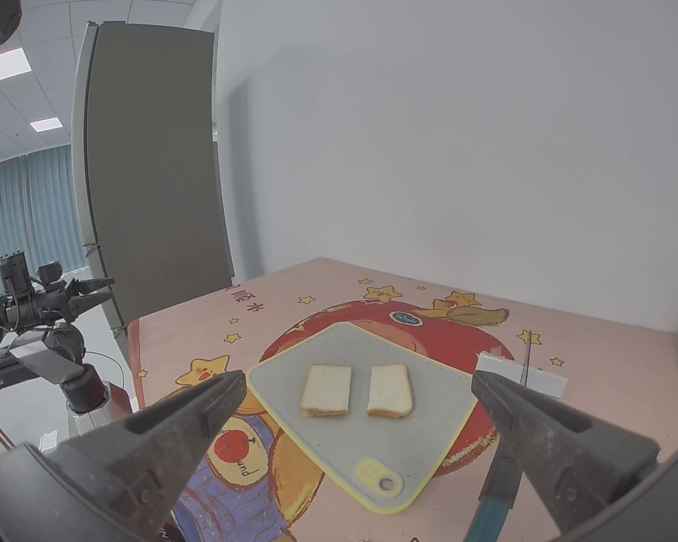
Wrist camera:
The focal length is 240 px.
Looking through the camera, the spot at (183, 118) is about 70 cm away.
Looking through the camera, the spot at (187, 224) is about 83 cm away.
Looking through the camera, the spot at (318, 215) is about 78 cm away.
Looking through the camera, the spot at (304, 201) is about 81 cm away.
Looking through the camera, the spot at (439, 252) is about 53 cm away.
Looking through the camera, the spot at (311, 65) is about 62 cm away.
